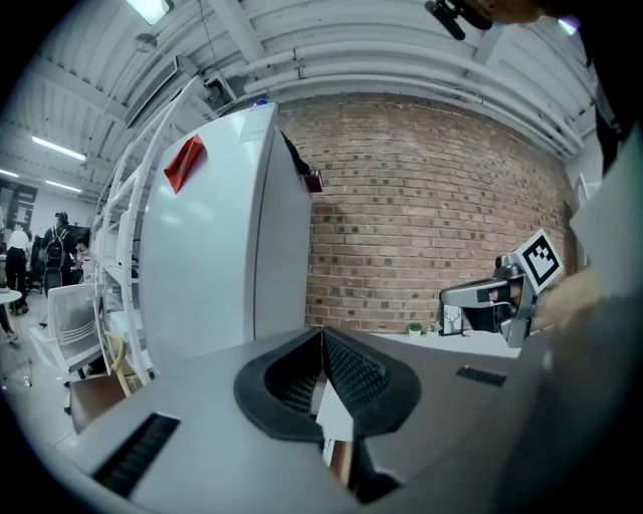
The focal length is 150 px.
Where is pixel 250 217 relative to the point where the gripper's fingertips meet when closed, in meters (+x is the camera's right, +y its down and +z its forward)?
(-0.143, -0.123, 0.158)

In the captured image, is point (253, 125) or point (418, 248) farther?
point (418, 248)

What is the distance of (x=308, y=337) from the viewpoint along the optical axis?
88 mm

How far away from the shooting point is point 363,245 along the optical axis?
818 millimetres

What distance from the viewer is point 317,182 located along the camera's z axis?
2.229 feet

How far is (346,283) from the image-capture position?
2.692 ft

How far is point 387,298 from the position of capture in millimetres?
776

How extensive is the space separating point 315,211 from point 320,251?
0.795ft

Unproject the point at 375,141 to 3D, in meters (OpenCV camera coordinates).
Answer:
(0.356, -0.756, 0.846)

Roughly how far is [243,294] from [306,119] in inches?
51.92

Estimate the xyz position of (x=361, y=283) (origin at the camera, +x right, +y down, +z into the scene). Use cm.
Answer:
(21.5, 16.3, 80.7)

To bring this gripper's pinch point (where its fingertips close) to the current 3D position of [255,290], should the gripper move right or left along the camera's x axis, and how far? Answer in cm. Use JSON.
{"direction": "left", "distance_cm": 15.1}

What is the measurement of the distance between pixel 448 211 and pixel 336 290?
83.0 cm

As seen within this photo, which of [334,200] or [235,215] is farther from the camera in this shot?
[334,200]

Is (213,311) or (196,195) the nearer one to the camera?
(213,311)

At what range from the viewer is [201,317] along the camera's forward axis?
26.1 cm

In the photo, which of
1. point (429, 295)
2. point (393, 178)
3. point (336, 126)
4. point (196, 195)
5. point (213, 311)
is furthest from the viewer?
point (336, 126)

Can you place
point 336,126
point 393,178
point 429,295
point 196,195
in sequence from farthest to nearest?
1. point 336,126
2. point 393,178
3. point 429,295
4. point 196,195

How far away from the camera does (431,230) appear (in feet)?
2.479

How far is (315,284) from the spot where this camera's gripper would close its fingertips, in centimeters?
75.0

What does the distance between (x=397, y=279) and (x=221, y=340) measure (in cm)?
80.9

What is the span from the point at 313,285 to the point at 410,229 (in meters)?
0.634

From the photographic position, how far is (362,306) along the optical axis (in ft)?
2.614

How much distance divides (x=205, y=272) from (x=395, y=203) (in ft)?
2.997

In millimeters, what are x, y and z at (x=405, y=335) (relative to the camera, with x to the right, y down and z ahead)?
(461, 454, 718)

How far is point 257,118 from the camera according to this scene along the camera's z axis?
27.7 centimetres

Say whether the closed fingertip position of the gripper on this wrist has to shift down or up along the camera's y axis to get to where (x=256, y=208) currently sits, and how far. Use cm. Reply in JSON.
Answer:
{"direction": "up", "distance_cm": 14.6}
